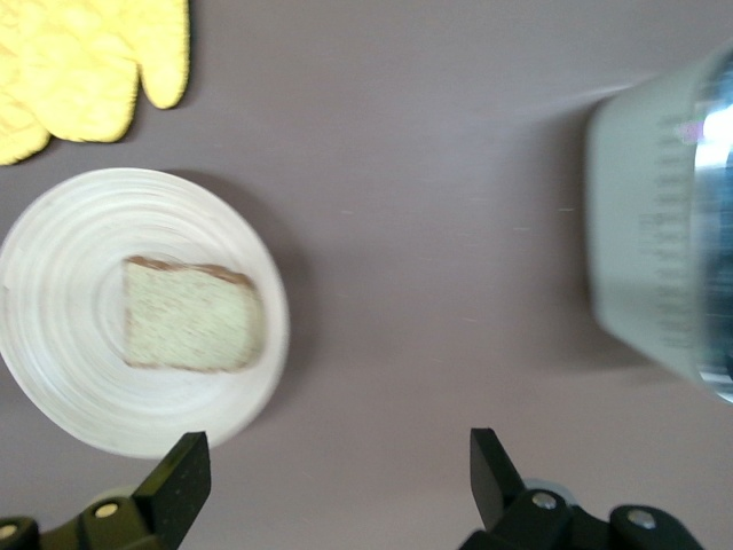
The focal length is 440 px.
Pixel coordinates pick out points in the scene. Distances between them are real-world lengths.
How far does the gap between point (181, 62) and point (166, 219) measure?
152 millimetres

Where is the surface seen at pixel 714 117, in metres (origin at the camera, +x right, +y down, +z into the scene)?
(0.205, -0.095, 0.261)

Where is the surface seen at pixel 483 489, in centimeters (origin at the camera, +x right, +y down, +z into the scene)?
(3.4, 6.3, 13.1)

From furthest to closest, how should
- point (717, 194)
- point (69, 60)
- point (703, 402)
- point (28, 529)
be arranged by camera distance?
1. point (703, 402)
2. point (69, 60)
3. point (717, 194)
4. point (28, 529)

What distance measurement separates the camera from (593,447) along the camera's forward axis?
0.494 metres

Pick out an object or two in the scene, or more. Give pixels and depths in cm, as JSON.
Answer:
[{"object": "bread", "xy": [189, 313], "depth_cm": 46.1}, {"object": "plate", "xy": [69, 345], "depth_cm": 47.3}, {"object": "toaster", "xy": [664, 264], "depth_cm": 31.2}]

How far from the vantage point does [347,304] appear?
477 millimetres

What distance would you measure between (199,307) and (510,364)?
0.335 meters

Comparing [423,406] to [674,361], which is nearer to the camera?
[674,361]

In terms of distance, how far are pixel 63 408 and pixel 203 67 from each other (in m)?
0.390

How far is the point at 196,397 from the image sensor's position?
48.1cm

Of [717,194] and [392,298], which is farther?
[392,298]

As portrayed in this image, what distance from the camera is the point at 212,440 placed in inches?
18.95

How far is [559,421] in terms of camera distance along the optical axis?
49.0cm

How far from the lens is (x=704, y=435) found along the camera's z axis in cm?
48.6

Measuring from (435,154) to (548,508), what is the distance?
388mm

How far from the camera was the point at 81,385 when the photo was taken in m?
0.478

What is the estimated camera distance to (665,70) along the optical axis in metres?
0.421
